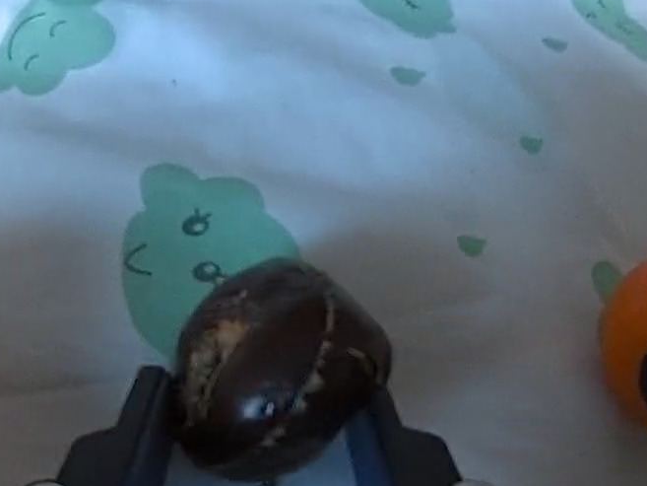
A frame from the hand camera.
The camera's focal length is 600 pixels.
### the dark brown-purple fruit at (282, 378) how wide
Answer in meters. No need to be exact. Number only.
0.04

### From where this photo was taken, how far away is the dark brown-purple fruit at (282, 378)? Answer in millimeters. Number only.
96

